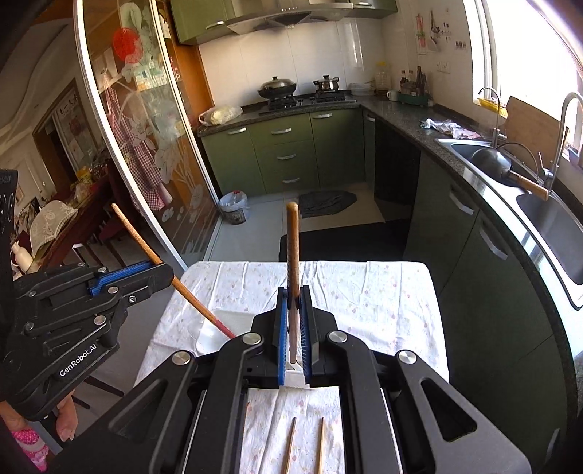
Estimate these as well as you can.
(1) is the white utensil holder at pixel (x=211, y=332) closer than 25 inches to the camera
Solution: yes
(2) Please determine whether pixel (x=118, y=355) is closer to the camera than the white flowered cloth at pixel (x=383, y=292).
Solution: no
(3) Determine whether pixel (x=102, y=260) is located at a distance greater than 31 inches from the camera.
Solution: yes
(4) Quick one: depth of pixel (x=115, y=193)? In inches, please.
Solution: 49.7 inches
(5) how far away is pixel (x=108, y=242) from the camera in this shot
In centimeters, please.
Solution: 156.2 centimeters
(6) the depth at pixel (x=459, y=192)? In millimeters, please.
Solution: 542 millimeters
